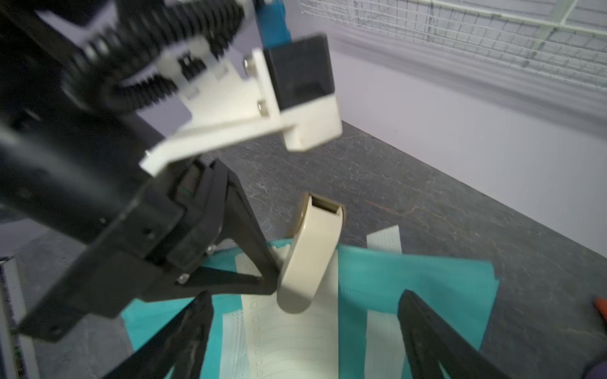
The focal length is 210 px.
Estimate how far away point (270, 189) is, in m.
0.464
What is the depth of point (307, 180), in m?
0.481
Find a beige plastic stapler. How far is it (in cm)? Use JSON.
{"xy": [310, 259], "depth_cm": 12.6}
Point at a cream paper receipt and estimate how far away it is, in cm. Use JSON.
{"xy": [295, 341], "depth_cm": 14.3}
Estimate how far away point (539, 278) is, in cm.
35.5
